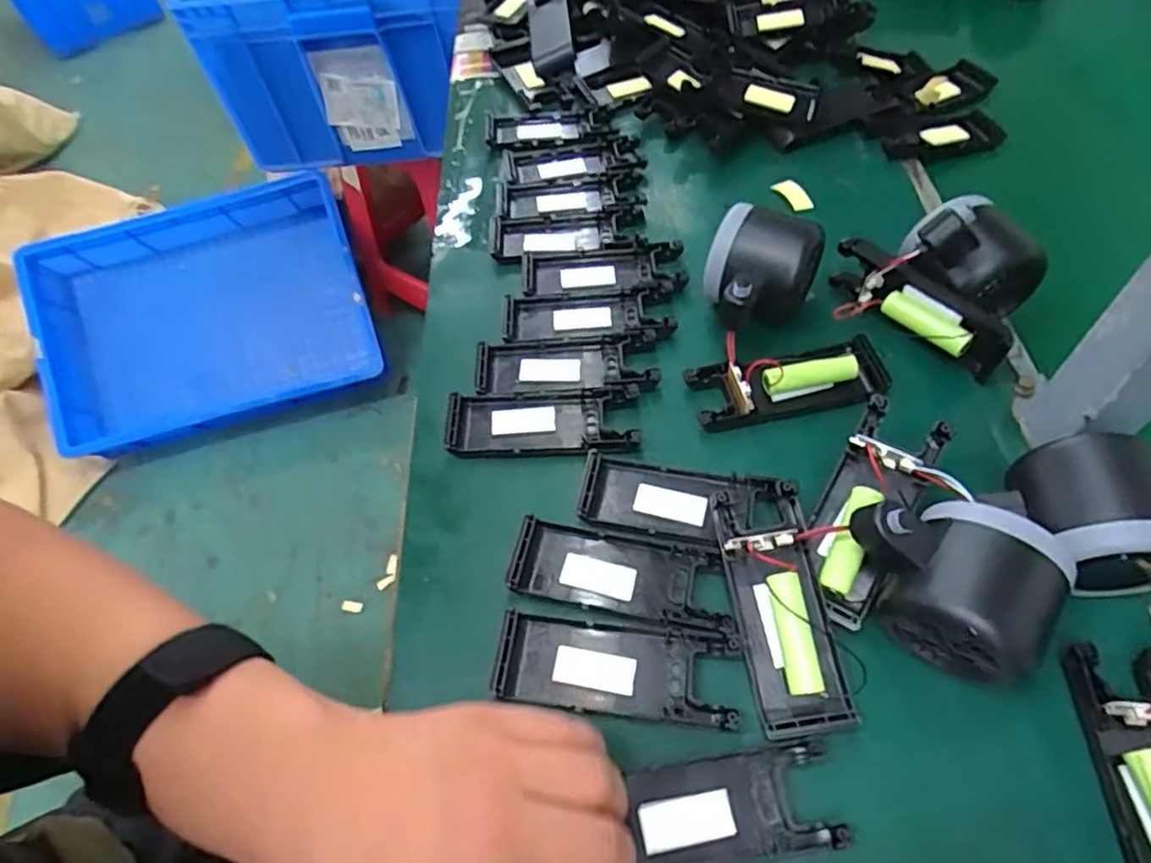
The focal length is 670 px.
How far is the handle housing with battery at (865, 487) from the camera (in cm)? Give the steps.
Edges: (942, 419), (839, 624)
Actual span ≈ 10.4 cm
Span in the image = √((942 - 839)² + (624 - 419)²) = 229 px
Depth = focal length · actual span / span in the image = 670 · 10.4 / 229 = 30.4 cm
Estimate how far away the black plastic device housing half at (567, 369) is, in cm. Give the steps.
Edges: (475, 372), (659, 372)
Actual span ≈ 10.6 cm
Span in the image = 659 - 475 = 184 px
Depth = focal length · actual span / span in the image = 670 · 10.6 / 184 = 38.6 cm
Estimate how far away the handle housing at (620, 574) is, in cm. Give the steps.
Edges: (507, 573), (734, 626)
Actual span ≈ 11.0 cm
Span in the image = √((734 - 507)² + (626 - 573)²) = 233 px
Depth = focal length · actual span / span in the image = 670 · 11.0 / 233 = 31.6 cm
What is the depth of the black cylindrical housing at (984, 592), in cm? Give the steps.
Edges: (891, 576), (1044, 657)
Actual span ≈ 7.0 cm
Span in the image = √((1044 - 891)² + (657 - 576)²) = 173 px
Depth = focal length · actual span / span in the image = 670 · 7.0 / 173 = 27.1 cm
